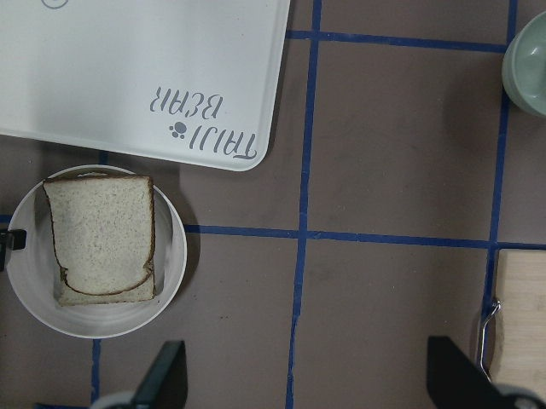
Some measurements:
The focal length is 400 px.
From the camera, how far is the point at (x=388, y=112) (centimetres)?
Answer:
Somewhere near 47.8 centimetres.
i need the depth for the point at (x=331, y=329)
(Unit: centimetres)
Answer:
Depth: 49.5 centimetres.
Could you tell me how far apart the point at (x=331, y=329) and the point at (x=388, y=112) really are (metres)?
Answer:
About 0.276 metres apart.
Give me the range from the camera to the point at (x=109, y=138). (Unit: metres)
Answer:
0.472 metres, roughly.
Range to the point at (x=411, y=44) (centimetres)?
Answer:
Somewhere near 47.3 centimetres.
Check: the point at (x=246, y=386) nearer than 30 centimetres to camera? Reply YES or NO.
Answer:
NO
